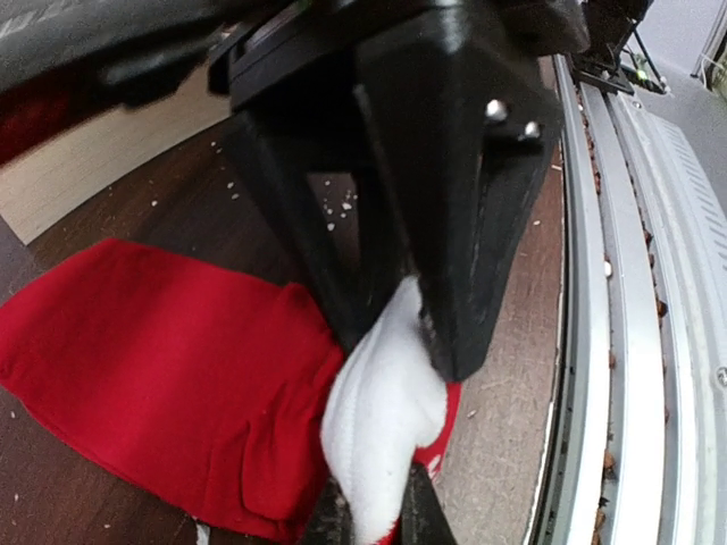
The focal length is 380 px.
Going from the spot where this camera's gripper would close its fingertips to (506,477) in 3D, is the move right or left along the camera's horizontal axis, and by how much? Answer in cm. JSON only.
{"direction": "right", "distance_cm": 4.1}

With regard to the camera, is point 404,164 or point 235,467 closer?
point 404,164

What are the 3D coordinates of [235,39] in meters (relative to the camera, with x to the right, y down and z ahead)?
(-0.041, -0.072, 0.092)

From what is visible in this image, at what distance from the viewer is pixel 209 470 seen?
0.315 feet

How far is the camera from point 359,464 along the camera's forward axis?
74 mm

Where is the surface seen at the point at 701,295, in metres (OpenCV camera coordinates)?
(0.172, 0.006, 0.150)

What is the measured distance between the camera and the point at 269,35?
80 mm

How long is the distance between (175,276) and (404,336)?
0.097 meters

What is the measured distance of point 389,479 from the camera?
0.235 ft

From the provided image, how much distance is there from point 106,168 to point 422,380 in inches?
8.00

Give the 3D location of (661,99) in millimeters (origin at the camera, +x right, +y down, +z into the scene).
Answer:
(323, -207, 311)

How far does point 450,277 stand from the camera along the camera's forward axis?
0.076 metres

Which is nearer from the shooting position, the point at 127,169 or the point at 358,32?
the point at 358,32

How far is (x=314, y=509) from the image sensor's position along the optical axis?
7.0 centimetres

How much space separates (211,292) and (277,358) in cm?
3.9

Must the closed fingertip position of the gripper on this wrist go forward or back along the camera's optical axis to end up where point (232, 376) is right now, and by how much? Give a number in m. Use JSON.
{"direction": "forward", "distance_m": 0.022}

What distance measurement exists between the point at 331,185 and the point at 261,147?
0.091 metres

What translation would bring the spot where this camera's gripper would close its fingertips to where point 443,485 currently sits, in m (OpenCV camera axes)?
(0.020, 0.010, 0.012)

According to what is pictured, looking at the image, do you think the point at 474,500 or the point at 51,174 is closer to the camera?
the point at 474,500

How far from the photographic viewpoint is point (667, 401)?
0.398 ft

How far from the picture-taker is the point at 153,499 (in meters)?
0.095

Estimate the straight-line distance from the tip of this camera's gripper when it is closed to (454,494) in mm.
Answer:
29

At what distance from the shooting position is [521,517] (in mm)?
99

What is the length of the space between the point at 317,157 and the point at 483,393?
9.3cm

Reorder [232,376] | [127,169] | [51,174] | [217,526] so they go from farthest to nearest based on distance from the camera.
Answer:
1. [127,169]
2. [51,174]
3. [232,376]
4. [217,526]

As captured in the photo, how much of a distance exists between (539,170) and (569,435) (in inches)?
3.59

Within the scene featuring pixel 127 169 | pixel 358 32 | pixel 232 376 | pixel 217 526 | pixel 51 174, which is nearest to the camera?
pixel 358 32
